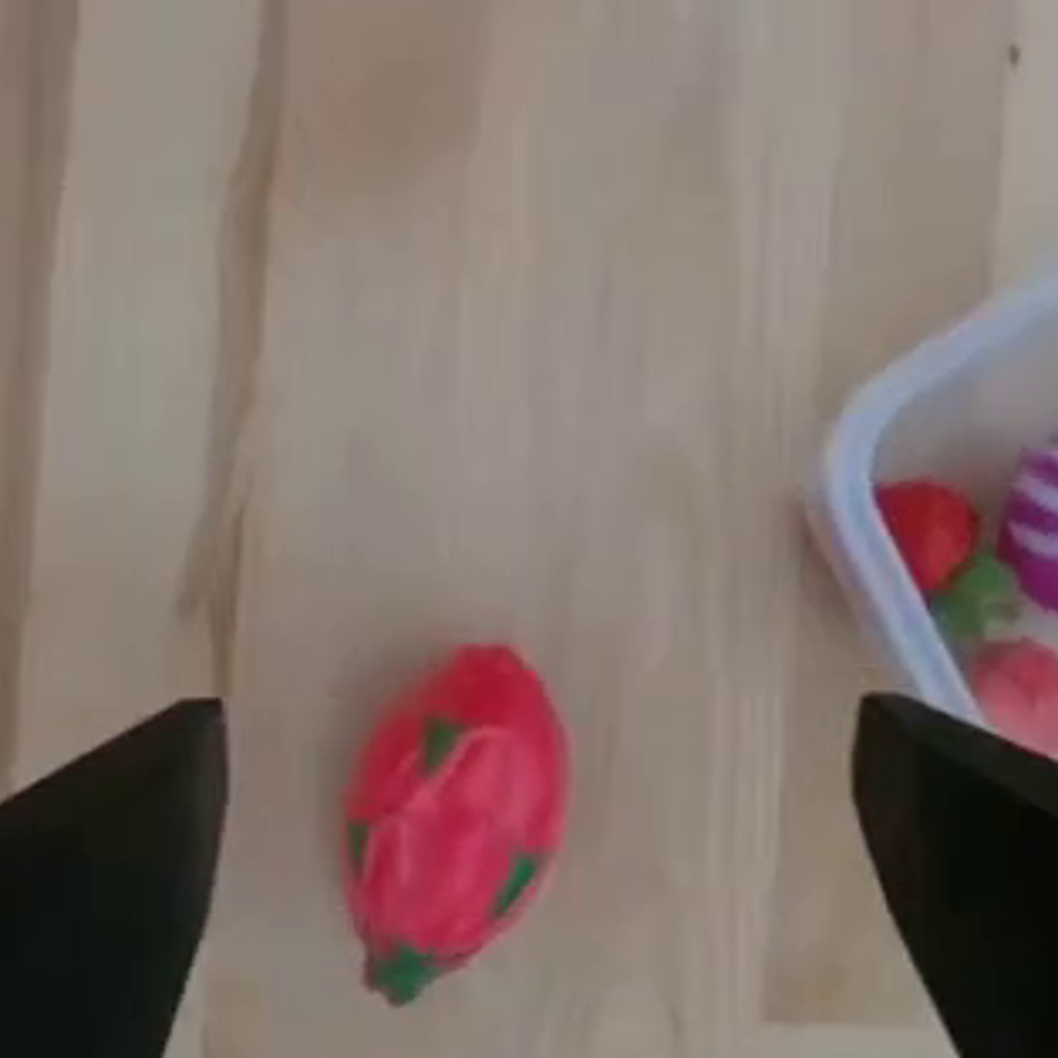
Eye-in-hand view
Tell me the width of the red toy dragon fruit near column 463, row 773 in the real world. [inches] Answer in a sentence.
The red toy dragon fruit near column 463, row 773 has a width of 1.8 in.
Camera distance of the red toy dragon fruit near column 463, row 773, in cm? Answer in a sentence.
The estimated depth of the red toy dragon fruit near column 463, row 773 from the camera is 22.1 cm.
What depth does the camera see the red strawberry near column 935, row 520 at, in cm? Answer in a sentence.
The z-distance from the camera to the red strawberry near column 935, row 520 is 25.0 cm.
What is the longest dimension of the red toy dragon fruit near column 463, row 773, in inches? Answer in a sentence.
The actual length of the red toy dragon fruit near column 463, row 773 is close to 2.5 in.
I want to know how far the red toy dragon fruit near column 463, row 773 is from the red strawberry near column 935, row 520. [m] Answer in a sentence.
The 3D distance between the red toy dragon fruit near column 463, row 773 and the red strawberry near column 935, row 520 comes to 0.125 m.
